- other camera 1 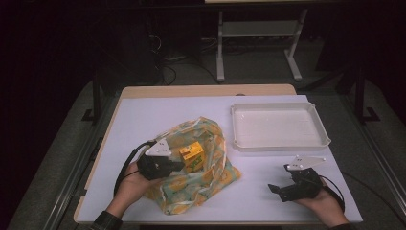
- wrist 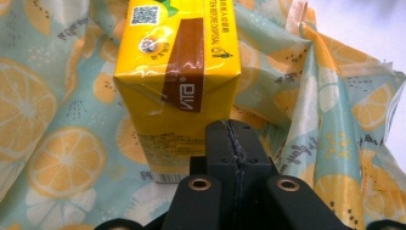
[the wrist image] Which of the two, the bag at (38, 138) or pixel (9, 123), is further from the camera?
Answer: the bag at (38, 138)
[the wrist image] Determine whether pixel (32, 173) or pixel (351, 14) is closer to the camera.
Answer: pixel (32, 173)
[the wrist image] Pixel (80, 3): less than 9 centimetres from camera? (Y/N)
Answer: N
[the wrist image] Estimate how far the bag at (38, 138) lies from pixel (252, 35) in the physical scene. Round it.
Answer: around 13 centimetres
